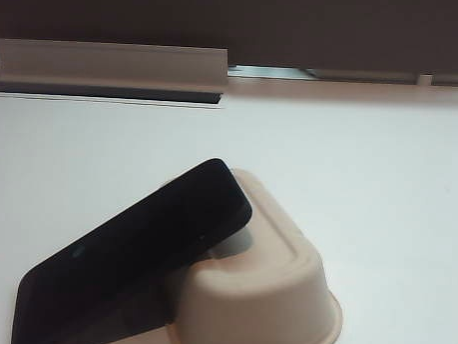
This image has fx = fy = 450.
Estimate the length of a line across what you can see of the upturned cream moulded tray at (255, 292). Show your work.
True size ~ 10.4 cm
Opposite edges: (199, 261), (340, 334)
Apparent size = sqrt((340 - 199)**2 + (334 - 261)**2) = 159 px
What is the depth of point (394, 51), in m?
0.72
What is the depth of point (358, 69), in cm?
74.1
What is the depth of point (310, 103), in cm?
67.2
